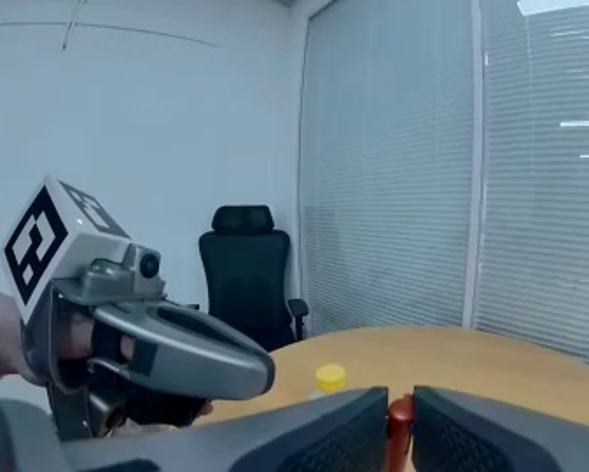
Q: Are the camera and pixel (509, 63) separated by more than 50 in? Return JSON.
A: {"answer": false}
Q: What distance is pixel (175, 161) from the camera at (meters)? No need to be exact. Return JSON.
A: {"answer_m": 1.55}
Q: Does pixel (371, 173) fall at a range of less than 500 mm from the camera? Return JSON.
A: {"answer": false}
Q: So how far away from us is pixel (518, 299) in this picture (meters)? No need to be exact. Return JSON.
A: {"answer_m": 0.60}
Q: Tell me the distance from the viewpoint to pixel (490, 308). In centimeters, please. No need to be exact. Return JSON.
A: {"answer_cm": 68}
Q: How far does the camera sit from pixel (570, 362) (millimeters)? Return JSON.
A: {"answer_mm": 407}
